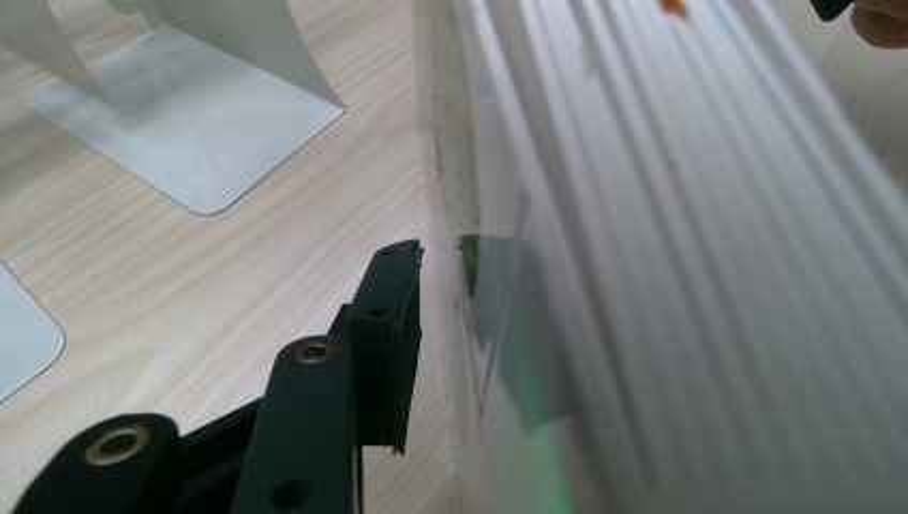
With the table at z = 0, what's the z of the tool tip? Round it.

5 cm

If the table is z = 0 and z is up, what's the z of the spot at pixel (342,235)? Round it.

0 cm

